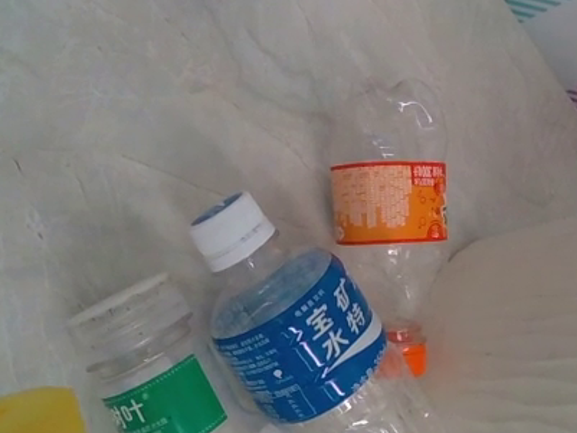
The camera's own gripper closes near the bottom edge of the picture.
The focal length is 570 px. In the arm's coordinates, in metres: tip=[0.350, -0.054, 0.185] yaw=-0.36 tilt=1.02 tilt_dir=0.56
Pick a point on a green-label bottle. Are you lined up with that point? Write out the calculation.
Green-label bottle: pixel (153, 410)
Spot straight below the gripper: (49, 393)
Offset right in the image ≈ 0.021 m
Offset up in the image ≈ -0.005 m
Image right, in the arm's axes = (cos(yaw), sin(yaw)) = (cos(-0.36), sin(-0.36)) = (0.936, -0.352)
Image up, in the arm's axes = (-sin(yaw), cos(yaw)) = (0.352, 0.936)
Move = offset right · image right + offset up · image up = 0.021 · (0.936, -0.352) + (-0.005) · (0.352, 0.936) = (0.018, -0.012) m
New position = tip + move = (0.350, -0.054) + (0.018, -0.012) = (0.368, -0.066) m
Length of the move = √(0.018² + (-0.012)²) = 0.022 m
Lined up (within 0.02 m)? 0.022 ≥ 0.02, so no
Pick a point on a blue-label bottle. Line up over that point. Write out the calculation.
Blue-label bottle: pixel (297, 338)
Spot straight below the gripper: (49, 393)
Offset right in the image ≈ 0.066 m
Offset up in the image ≈ 0.020 m
Image right, in the arm's axes = (cos(yaw), sin(yaw)) = (cos(-0.36), sin(-0.36)) = (0.936, -0.352)
Image up, in the arm's axes = (-sin(yaw), cos(yaw)) = (0.352, 0.936)
Move = offset right · image right + offset up · image up = 0.066 · (0.936, -0.352) + 0.020 · (0.352, 0.936) = (0.069, -0.005) m
New position = tip + move = (0.350, -0.054) + (0.069, -0.005) = (0.419, -0.059) m
Length of the move = √(0.069² + (-0.005)²) = 0.069 m
Lined up to begin with (within 0.02 m)? 0.069 ≥ 0.02, so no
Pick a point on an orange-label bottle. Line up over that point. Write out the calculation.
Orange-label bottle: pixel (390, 202)
Spot straight below the gripper: (49, 393)
Offset right in the image ≈ 0.130 m
Offset up in the image ≈ 0.089 m
Image right, in the arm's axes = (cos(yaw), sin(yaw)) = (cos(-0.36), sin(-0.36)) = (0.936, -0.352)
Image up, in the arm's axes = (-sin(yaw), cos(yaw)) = (0.352, 0.936)
Move = offset right · image right + offset up · image up = 0.130 · (0.936, -0.352) + 0.089 · (0.352, 0.936) = (0.153, 0.038) m
New position = tip + move = (0.350, -0.054) + (0.153, 0.038) = (0.503, -0.016) m
Length of the move = √(0.153² + 0.038²) = 0.158 m
Lined up to begin with (within 0.02 m)? 0.158 ≥ 0.02, so no
